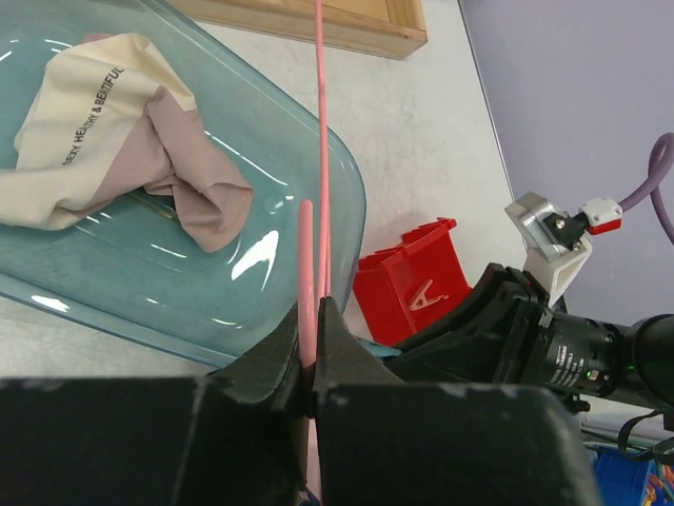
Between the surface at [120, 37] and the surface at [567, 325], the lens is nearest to the surface at [567, 325].
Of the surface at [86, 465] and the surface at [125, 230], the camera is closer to the surface at [86, 465].
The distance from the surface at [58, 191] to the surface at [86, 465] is 31 cm.
